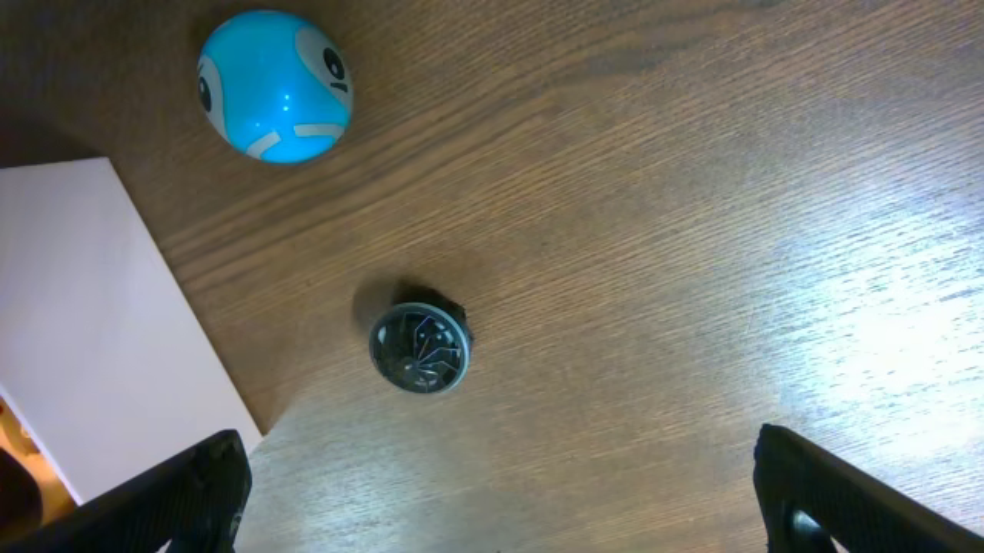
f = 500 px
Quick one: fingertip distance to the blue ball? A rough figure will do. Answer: 16cm
